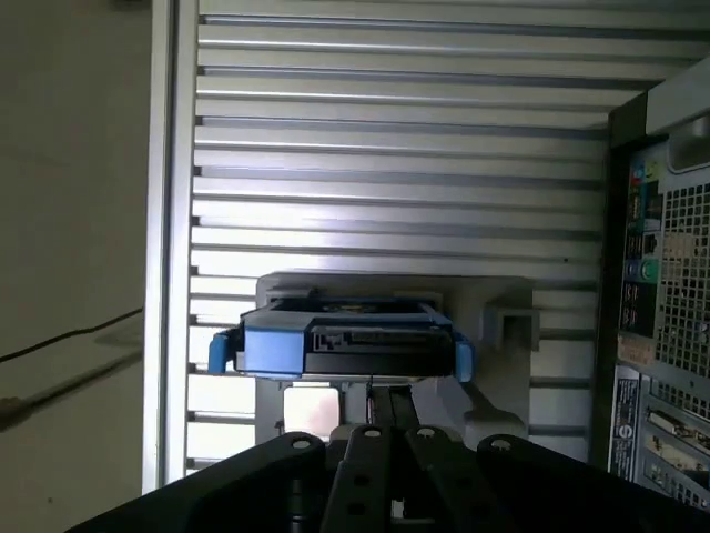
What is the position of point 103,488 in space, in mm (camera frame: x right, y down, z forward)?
(-692, 598, 1174)

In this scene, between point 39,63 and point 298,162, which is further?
point 39,63

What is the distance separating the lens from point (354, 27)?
34.0 centimetres

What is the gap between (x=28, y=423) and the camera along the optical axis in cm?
116.4

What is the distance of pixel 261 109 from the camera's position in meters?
0.344

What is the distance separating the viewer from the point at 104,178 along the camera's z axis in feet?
3.765

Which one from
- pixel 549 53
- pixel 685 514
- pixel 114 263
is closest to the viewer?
pixel 685 514

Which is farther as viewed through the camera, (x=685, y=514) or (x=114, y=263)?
(x=114, y=263)

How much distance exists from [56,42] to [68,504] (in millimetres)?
1250

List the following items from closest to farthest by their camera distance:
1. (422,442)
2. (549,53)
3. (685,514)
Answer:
(685,514)
(422,442)
(549,53)

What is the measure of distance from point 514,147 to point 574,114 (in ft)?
0.174

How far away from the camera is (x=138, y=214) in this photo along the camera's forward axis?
114.4 centimetres

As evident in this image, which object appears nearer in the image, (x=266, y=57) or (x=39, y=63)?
(x=266, y=57)

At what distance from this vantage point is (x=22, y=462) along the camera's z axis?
1.168 metres

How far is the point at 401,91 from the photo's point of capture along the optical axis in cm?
34.0

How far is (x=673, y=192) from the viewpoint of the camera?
274 millimetres

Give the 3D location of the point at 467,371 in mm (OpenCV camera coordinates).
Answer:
(46, 43, 183)

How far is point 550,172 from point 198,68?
292 mm

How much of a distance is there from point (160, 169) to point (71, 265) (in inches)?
39.85

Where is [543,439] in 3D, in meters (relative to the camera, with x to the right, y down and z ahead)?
(0.150, 0.137, 0.347)

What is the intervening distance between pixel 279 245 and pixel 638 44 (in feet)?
1.055

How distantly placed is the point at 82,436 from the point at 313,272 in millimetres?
1174

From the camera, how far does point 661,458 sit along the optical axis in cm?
29.8
